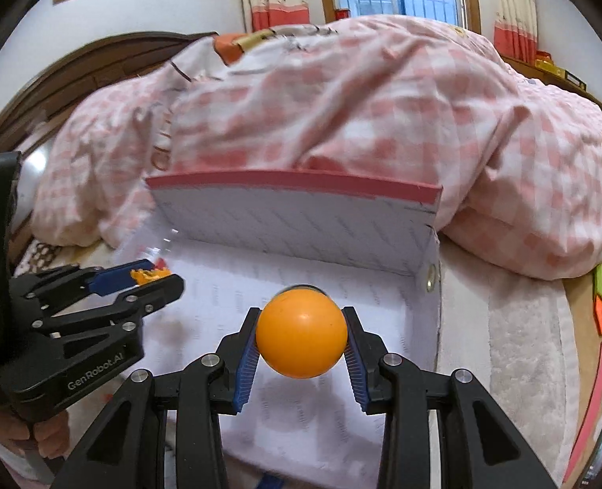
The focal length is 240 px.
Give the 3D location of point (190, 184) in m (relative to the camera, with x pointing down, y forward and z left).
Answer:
(-0.054, 0.199, 0.099)

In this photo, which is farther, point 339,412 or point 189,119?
point 189,119

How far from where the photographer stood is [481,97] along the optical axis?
0.436 ft

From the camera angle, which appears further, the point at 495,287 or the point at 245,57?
the point at 245,57

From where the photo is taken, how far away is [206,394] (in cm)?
5.6

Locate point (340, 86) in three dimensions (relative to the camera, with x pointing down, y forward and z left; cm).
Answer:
(-12.3, 15.7, -3.0)

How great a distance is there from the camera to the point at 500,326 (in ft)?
0.46

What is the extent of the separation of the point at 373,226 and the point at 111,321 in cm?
17.3

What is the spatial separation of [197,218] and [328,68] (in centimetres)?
19.0

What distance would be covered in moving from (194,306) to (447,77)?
11.45 inches

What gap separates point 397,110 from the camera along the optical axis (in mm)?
147

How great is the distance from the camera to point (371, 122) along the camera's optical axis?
0.16m

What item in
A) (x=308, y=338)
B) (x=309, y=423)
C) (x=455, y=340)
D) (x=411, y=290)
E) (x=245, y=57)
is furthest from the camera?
(x=245, y=57)

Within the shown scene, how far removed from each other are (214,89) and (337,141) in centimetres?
13.9

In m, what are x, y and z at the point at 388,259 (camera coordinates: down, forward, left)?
(0.012, 0.186, -0.070)

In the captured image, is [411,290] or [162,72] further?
[162,72]

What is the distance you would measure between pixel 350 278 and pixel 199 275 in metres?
0.14

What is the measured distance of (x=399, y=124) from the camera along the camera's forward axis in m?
0.15

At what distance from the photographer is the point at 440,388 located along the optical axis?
60mm

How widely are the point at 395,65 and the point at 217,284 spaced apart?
24.6 cm

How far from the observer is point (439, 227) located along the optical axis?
0.16 m

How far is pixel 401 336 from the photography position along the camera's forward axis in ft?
0.51

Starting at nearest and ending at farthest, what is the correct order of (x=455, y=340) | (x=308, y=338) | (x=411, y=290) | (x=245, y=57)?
(x=308, y=338) < (x=455, y=340) < (x=411, y=290) < (x=245, y=57)
